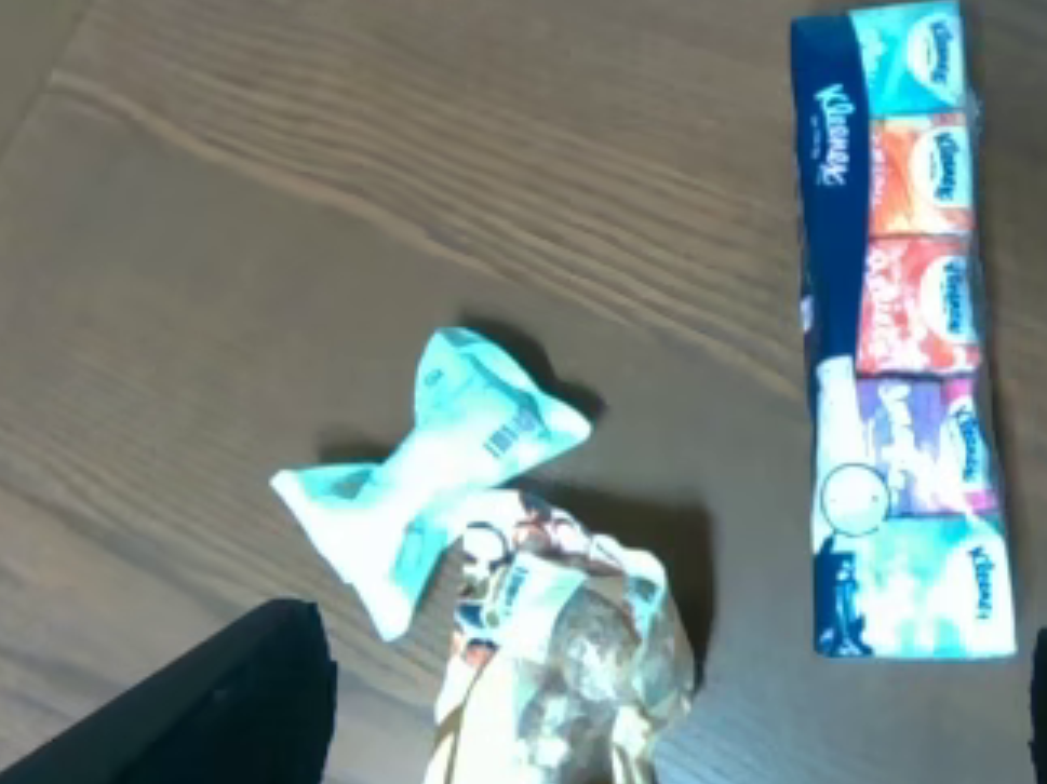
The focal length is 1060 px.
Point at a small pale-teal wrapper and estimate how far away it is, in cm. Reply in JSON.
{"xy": [432, 468], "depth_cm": 44.5}
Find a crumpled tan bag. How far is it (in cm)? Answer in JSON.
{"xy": [562, 711], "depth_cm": 41.5}
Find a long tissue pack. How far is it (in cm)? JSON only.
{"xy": [902, 338], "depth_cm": 41.0}
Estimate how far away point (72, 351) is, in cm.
53.5
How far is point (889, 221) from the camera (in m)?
0.424
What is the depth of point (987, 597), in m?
0.387
